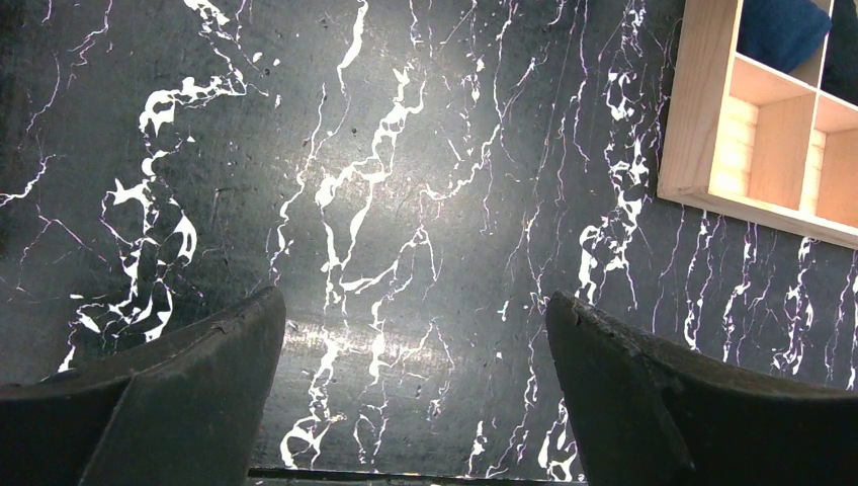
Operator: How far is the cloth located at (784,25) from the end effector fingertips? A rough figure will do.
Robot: 43 cm
